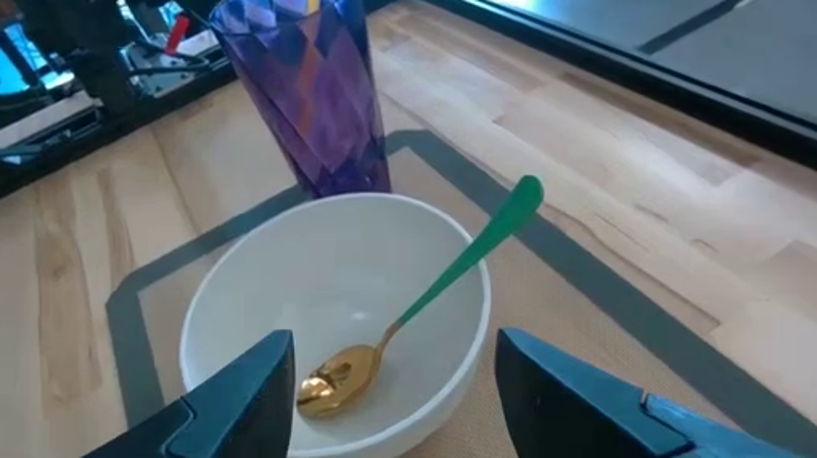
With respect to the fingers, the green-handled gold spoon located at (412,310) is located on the right.
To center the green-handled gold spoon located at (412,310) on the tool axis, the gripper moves 1.6 cm to the right and 5.5 cm down.
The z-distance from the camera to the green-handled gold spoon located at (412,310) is 25.6 cm.
